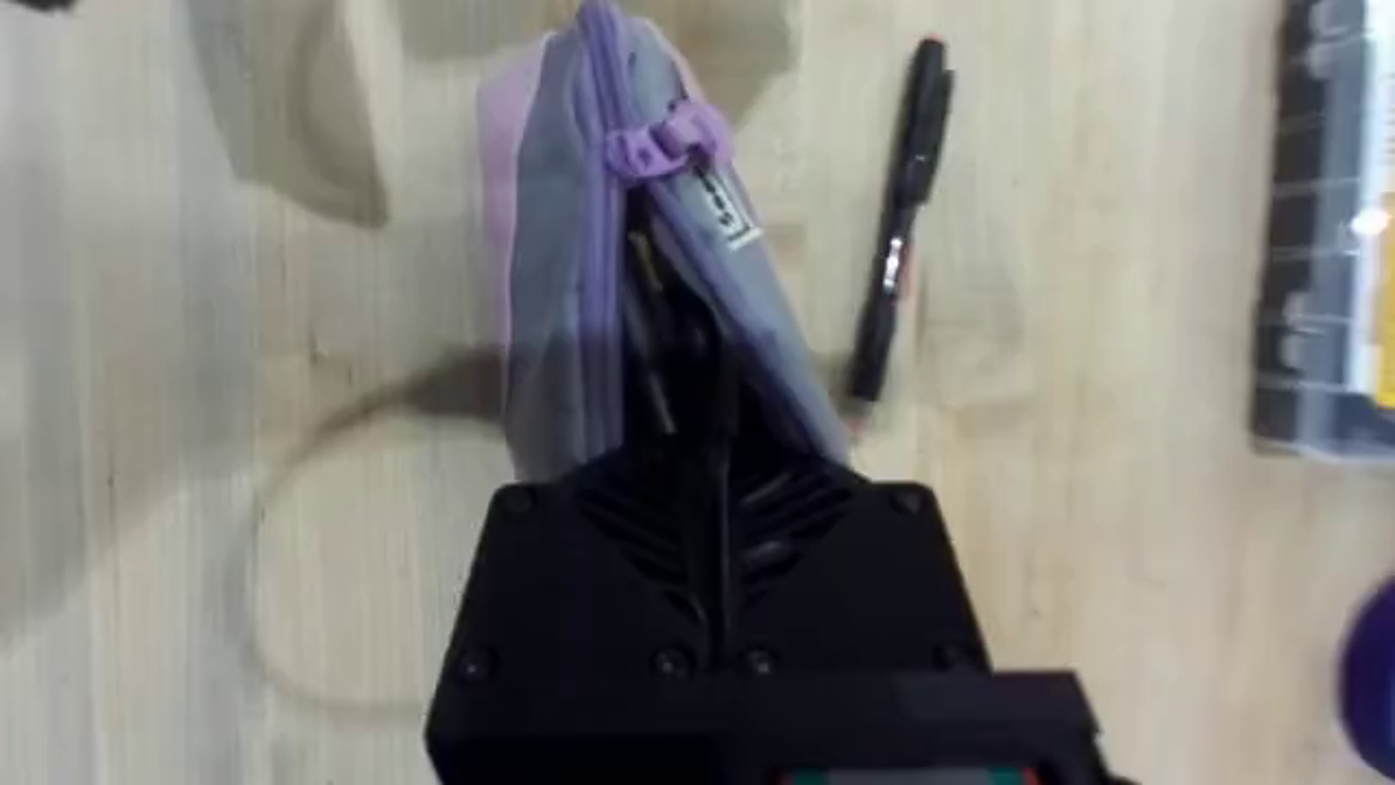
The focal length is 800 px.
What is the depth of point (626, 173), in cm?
18.9
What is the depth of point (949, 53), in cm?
28.5
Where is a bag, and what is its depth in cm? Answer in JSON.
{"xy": [622, 227], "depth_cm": 18.3}
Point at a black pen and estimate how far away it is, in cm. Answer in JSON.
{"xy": [931, 77], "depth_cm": 27.6}
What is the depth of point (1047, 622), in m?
0.308
